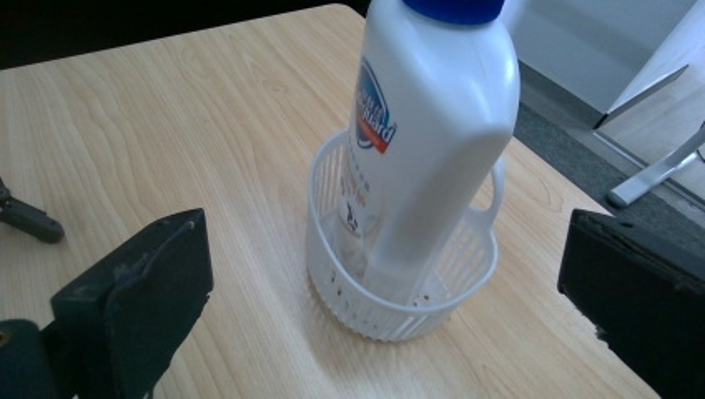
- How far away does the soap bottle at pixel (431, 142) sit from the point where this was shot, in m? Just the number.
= 0.127
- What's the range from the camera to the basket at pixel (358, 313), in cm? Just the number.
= 21.7
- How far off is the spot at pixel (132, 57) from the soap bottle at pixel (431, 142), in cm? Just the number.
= 45.4
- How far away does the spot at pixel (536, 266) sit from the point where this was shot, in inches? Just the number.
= 12.3
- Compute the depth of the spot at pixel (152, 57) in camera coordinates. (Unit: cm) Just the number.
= 44.0
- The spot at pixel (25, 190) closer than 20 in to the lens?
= yes
